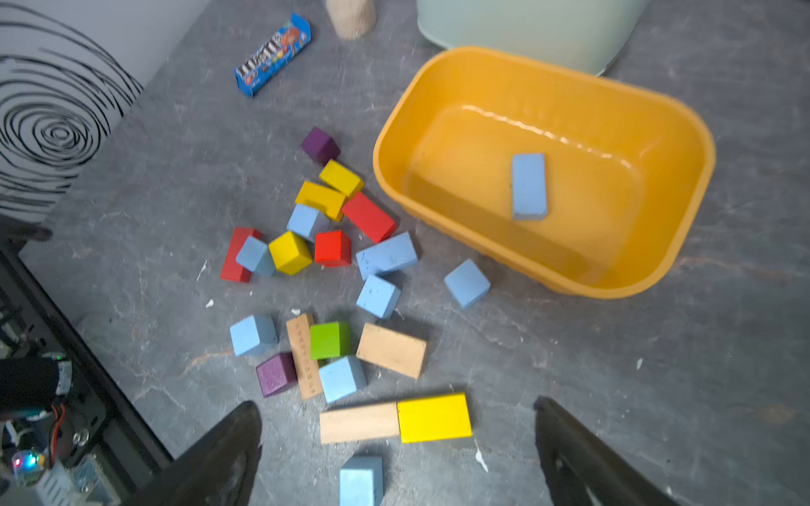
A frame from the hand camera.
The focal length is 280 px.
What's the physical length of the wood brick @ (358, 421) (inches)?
Around 2.9 in.
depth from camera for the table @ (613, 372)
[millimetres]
Around 235 mm.
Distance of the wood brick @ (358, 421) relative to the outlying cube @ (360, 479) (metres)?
Around 0.039 m.
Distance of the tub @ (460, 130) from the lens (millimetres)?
Around 320 mm.
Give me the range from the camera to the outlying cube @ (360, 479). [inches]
Around 9.0 in.
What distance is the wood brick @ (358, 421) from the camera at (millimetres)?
Around 256 mm.
